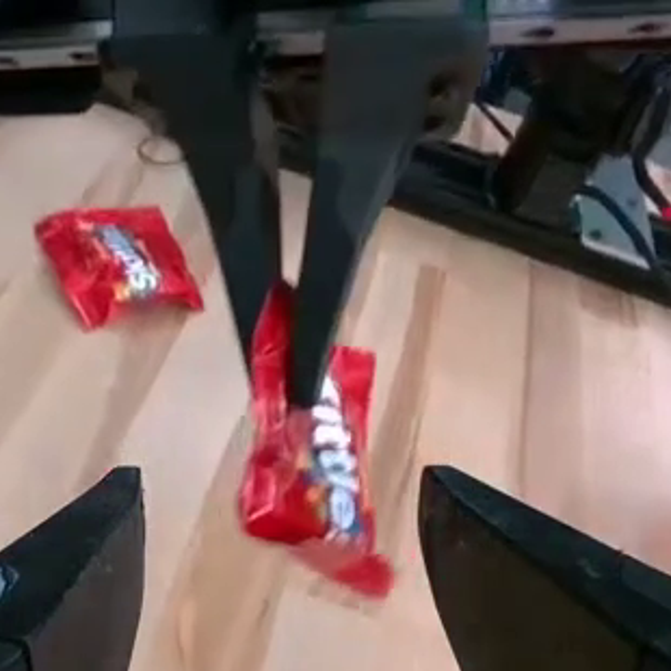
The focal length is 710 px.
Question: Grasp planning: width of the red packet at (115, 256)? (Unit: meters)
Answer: 0.069 metres

